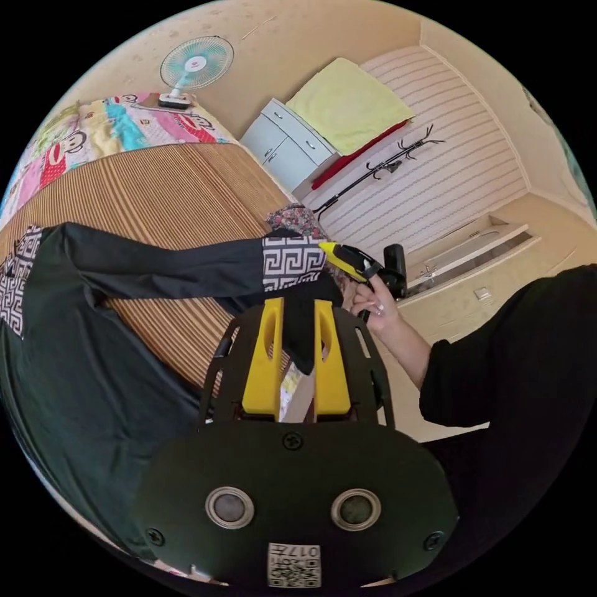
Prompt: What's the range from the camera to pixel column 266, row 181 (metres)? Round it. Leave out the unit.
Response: 0.7

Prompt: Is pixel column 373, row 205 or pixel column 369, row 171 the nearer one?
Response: pixel column 369, row 171

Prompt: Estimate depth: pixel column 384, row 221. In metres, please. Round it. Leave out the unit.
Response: 1.9

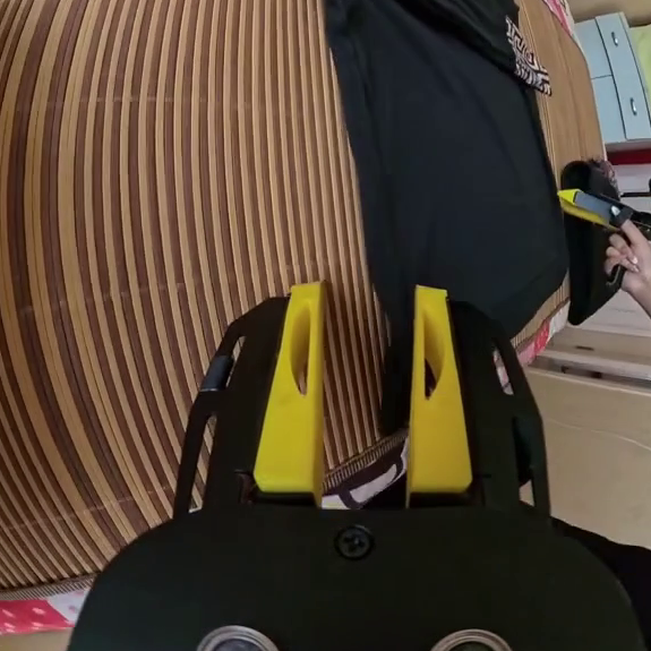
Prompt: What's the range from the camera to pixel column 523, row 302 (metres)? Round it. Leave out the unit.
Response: 0.4

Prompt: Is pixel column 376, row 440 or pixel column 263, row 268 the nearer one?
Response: pixel column 263, row 268

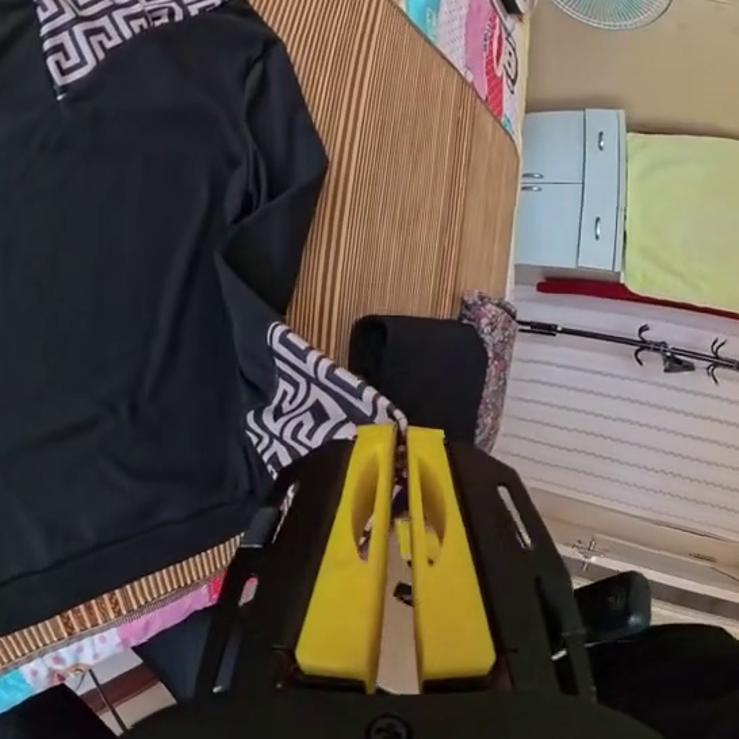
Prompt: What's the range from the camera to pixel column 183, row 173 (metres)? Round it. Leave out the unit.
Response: 0.3

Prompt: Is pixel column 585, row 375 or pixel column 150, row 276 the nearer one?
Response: pixel column 150, row 276

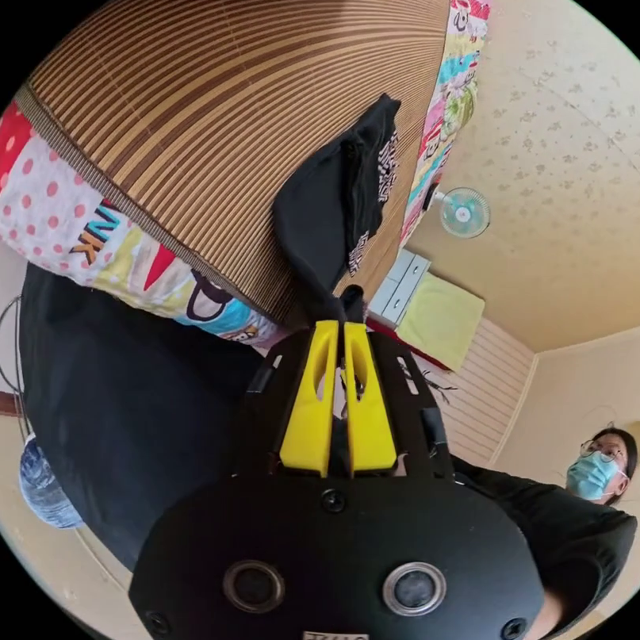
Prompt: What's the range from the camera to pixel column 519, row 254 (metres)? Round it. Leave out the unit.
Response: 1.5

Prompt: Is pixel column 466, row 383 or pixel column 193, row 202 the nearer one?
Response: pixel column 193, row 202

